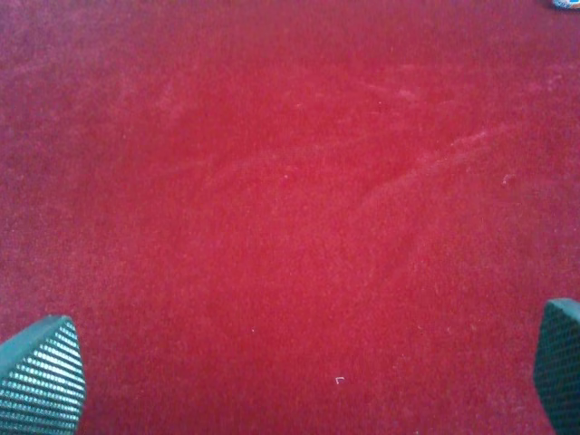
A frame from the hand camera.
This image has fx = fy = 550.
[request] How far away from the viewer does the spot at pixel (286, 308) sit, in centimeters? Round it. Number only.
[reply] 39
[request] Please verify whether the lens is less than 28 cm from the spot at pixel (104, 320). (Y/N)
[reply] N
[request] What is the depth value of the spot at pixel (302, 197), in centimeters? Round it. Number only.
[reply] 44
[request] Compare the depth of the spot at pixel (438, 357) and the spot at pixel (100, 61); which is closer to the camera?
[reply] spot at pixel (438, 357)
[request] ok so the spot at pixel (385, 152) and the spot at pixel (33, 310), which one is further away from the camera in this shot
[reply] spot at pixel (385, 152)
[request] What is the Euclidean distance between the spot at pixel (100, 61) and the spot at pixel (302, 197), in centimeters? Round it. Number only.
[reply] 24
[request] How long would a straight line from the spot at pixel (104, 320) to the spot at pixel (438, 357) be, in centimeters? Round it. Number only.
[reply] 23
